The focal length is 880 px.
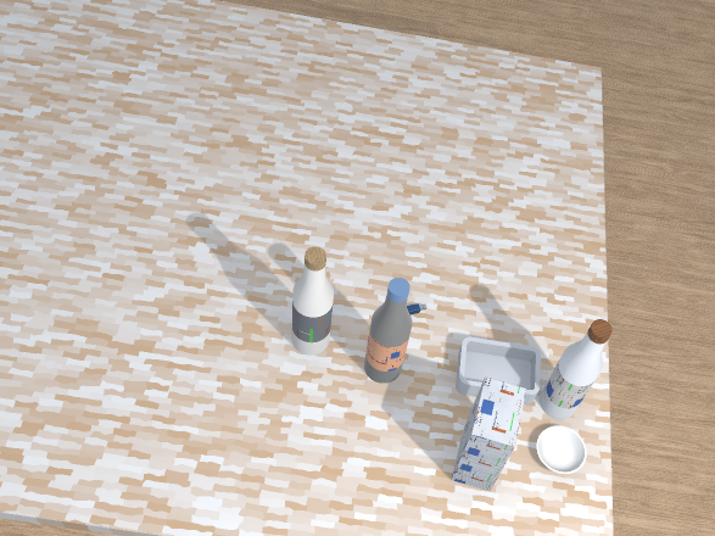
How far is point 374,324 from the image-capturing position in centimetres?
126.4

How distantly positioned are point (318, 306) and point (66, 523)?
0.45 meters

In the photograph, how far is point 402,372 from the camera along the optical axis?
1386 millimetres

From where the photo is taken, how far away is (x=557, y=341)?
1438 millimetres

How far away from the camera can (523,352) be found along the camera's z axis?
4.566 feet

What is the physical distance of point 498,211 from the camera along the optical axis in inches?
62.50

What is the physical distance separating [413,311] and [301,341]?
199 millimetres

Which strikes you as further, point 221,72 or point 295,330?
point 221,72

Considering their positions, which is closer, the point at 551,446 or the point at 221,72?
the point at 551,446

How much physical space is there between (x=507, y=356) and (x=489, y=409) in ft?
0.82

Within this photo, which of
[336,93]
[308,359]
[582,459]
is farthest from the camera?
[336,93]

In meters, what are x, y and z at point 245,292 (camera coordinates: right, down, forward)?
(-0.182, 0.041, 1.448)

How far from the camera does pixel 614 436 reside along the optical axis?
224.1cm

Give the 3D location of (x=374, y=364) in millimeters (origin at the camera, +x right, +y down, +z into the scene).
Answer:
(26, 148, 1334)

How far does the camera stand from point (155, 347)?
138.0cm

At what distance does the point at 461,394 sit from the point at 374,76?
714 millimetres

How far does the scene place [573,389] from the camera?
1.27 meters
